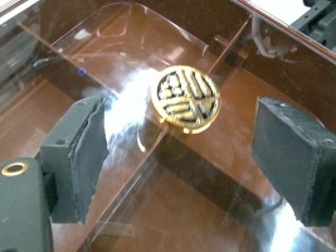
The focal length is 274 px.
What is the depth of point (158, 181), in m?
0.193
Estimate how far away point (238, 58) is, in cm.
24.6
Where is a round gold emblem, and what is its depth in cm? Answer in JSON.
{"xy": [185, 100], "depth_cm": 12.1}
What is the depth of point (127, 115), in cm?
21.2
